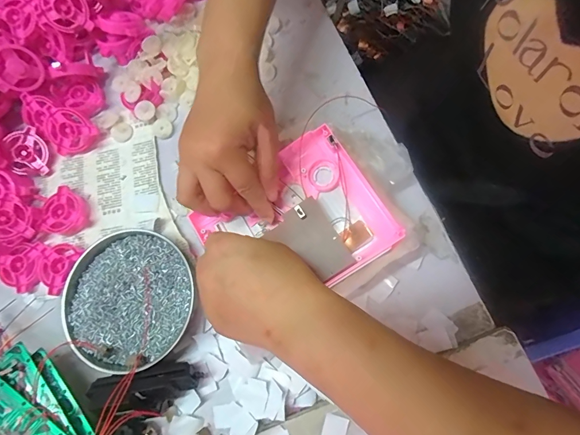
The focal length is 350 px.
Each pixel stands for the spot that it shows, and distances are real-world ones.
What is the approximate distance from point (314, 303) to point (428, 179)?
26.1cm

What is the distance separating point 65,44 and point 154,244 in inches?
10.75

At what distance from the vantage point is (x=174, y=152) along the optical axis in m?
0.406

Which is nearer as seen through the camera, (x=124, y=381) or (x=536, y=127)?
(x=536, y=127)

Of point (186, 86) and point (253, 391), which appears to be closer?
point (253, 391)

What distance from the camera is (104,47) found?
43.1 cm

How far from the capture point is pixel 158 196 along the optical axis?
39.6 centimetres

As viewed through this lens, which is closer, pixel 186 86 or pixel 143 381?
pixel 143 381

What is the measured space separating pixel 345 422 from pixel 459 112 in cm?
34.2

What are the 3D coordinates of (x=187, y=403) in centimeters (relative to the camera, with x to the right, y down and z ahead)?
(-9.7, 17.8, 33.2)

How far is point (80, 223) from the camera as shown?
1.285 feet

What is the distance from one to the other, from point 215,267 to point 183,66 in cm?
27.8

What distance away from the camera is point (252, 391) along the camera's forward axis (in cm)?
32.5

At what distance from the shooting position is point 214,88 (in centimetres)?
28.9

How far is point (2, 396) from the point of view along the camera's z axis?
0.306 m

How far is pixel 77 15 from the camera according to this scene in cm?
41.8

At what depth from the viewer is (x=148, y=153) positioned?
0.411 m

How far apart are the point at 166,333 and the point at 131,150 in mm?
214

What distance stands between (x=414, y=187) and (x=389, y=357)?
0.692 feet

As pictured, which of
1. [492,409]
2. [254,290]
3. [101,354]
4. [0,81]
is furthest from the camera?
[0,81]

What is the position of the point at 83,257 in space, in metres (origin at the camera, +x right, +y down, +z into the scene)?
(-0.212, 0.042, 0.367)

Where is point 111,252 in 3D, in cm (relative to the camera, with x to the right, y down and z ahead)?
(-18.5, 3.7, 37.0)

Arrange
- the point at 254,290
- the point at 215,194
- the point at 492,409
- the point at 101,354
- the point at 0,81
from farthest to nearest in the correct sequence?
the point at 0,81 > the point at 101,354 > the point at 215,194 > the point at 254,290 > the point at 492,409
